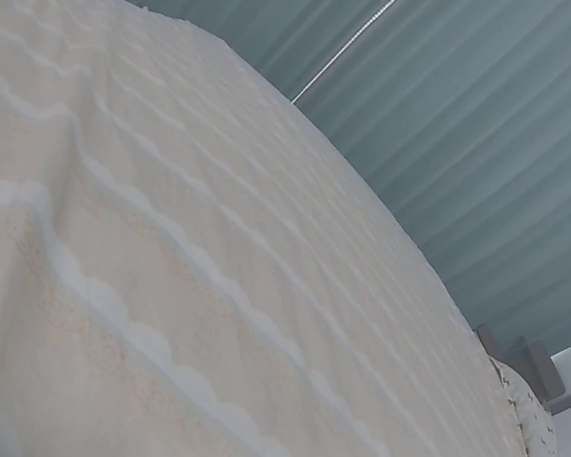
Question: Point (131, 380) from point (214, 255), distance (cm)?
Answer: 11.8 cm

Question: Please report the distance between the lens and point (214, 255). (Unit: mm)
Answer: 234 mm

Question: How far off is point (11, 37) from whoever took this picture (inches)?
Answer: 9.9 in

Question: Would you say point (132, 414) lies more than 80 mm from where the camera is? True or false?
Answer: true

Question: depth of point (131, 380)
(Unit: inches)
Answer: 4.9 in

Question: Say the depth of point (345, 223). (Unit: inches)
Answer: 22.9 in

